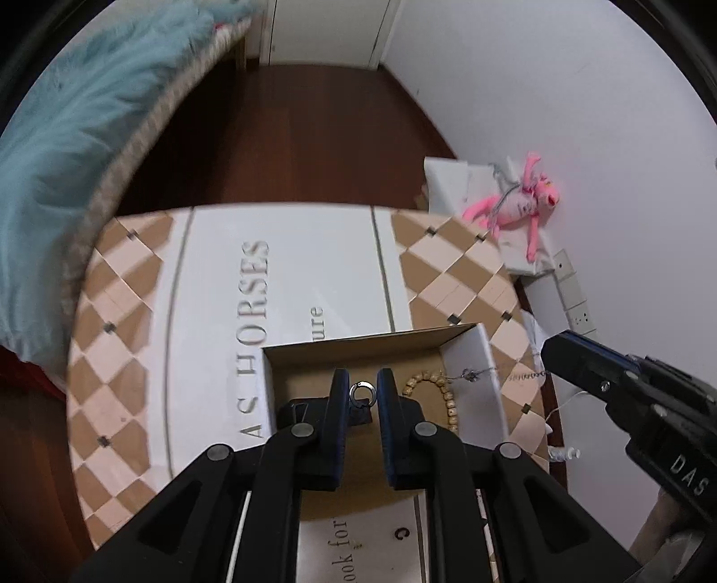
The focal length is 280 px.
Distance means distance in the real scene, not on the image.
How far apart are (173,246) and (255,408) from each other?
20.2 cm

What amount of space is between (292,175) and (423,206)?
502 millimetres

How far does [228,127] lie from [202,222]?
1.121 metres

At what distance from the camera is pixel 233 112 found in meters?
1.051

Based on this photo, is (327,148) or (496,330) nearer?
(496,330)

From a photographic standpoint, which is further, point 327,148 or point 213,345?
point 327,148

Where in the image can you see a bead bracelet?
[442,395]

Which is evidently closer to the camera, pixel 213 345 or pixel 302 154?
pixel 213 345

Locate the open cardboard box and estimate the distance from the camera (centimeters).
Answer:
(486, 359), 20.8 centimeters

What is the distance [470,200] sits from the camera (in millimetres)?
793

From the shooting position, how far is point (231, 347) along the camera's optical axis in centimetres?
23.4

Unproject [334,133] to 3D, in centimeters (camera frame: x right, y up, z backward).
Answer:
(-12.0, 80.2, -110.6)

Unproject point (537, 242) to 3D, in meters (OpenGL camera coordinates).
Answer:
(0.559, 0.197, -0.725)

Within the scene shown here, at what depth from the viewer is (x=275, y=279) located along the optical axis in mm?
270

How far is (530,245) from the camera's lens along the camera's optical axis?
0.728 m

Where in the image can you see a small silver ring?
(362,391)

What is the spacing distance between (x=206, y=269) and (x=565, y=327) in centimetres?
91.0

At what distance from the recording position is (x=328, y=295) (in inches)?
10.90

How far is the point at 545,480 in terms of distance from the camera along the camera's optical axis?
5.0cm

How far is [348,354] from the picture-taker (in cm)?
22.7
